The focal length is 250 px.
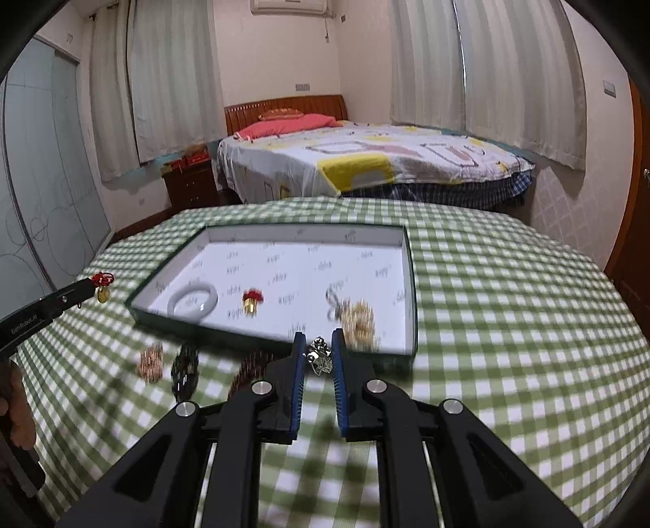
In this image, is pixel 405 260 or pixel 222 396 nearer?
pixel 222 396

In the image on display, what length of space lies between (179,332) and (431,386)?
0.254 m

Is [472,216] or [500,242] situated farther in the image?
[472,216]

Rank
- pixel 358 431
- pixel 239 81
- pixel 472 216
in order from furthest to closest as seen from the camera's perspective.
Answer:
pixel 239 81
pixel 472 216
pixel 358 431

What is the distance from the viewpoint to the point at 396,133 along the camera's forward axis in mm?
1260

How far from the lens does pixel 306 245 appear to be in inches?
14.65

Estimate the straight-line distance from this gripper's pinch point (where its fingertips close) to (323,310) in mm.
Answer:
131

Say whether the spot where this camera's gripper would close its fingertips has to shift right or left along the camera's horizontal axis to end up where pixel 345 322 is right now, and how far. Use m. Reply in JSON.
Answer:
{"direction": "right", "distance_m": 0.025}

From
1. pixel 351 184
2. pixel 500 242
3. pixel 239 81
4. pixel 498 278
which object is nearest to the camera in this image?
pixel 498 278

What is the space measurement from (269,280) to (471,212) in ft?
1.584

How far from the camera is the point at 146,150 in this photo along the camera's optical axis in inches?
66.78

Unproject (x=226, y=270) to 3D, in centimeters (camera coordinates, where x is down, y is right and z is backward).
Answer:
(-1.1, -12.8, -34.1)

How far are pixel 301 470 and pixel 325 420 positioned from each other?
0.148 feet

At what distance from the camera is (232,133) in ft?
6.869

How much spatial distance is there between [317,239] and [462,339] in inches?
9.67

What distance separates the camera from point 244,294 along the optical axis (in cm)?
28.1

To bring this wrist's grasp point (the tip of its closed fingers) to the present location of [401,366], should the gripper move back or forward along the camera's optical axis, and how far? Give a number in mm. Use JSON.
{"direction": "forward", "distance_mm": 50}

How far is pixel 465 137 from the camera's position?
128.6 centimetres

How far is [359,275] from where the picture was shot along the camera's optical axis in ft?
0.988

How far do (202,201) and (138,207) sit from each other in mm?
822

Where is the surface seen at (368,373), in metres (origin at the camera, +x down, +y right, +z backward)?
(0.034, 0.019, -0.085)

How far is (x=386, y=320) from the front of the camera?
0.240m

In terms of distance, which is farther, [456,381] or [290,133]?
[290,133]

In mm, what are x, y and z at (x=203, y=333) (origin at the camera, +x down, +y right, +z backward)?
(53, -110, -220)

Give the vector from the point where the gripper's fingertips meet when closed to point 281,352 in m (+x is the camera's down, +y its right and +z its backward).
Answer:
(0.026, -0.031, -0.074)

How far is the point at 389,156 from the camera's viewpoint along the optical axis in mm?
628

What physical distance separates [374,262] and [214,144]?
2451 millimetres
